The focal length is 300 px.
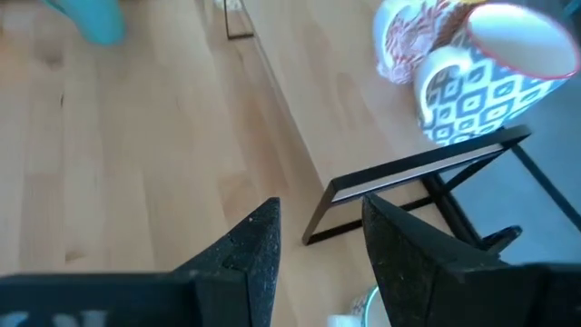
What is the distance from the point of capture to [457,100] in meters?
0.24

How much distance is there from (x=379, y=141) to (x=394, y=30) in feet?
0.33

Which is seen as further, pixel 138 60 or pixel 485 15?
pixel 138 60

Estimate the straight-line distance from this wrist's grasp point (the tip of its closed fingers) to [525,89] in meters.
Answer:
0.20

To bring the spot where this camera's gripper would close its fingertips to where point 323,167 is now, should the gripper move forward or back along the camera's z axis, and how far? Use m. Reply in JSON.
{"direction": "forward", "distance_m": 0.154}

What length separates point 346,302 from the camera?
348 mm

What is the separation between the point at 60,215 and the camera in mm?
364

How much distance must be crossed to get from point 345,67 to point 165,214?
0.928 ft

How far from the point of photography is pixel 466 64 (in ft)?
0.72

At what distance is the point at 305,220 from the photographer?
393mm

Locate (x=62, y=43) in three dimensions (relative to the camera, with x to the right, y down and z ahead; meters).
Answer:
(-0.394, -0.207, 0.505)

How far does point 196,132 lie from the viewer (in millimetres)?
444

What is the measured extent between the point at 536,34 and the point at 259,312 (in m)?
0.28

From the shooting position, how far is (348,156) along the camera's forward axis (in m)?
0.27

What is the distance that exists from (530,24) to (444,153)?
116 millimetres

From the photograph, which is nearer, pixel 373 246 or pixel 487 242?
pixel 373 246

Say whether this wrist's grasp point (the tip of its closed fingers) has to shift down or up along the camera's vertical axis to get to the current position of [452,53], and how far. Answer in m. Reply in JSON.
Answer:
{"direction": "up", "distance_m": 0.101}

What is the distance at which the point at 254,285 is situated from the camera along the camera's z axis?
0.07m

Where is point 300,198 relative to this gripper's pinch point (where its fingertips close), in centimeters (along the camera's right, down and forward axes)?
(0.1, 2.9, 29.9)

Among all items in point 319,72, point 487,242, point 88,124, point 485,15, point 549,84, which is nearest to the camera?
point 549,84

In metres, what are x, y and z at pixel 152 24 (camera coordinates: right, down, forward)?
(-0.258, -0.258, 0.550)

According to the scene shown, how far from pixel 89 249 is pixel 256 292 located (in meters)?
0.37

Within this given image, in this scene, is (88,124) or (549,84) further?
(88,124)

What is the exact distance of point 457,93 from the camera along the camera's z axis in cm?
24.0

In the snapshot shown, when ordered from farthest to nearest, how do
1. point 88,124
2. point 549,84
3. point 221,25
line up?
point 221,25 → point 88,124 → point 549,84

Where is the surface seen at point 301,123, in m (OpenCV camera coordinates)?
(0.010, -0.038, 0.284)

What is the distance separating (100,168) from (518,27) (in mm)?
483
